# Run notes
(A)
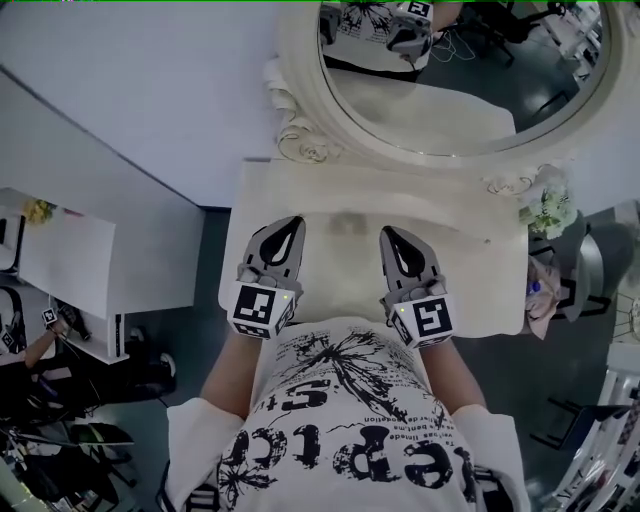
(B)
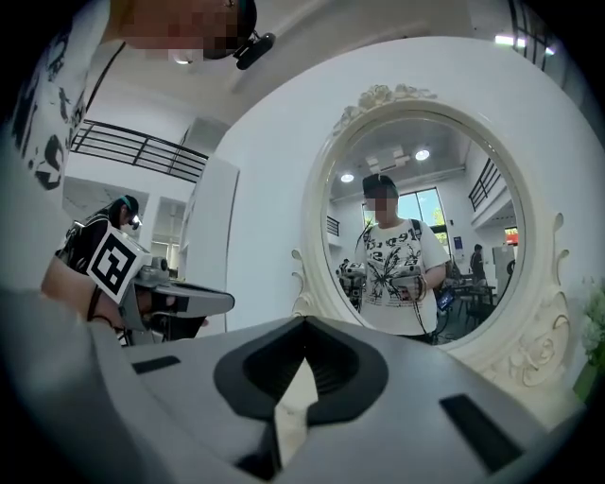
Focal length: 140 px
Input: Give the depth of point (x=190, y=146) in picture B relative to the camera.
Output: Relative to the camera, point (x=190, y=146) in picture B sits at a depth of 2519 millimetres.
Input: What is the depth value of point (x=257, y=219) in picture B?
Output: Point (x=257, y=219) in picture B has a depth from the camera of 651 millimetres.
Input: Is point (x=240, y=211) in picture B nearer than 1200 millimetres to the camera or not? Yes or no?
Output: Yes.
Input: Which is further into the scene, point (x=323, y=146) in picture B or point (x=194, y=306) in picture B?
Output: Of the two, point (x=323, y=146) in picture B and point (x=194, y=306) in picture B, the farther is point (x=323, y=146) in picture B.
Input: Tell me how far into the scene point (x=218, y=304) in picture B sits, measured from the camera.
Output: In camera coordinates, point (x=218, y=304) in picture B has a depth of 162 millimetres.
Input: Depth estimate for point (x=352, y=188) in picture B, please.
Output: In camera coordinates, point (x=352, y=188) in picture B has a depth of 351 millimetres.
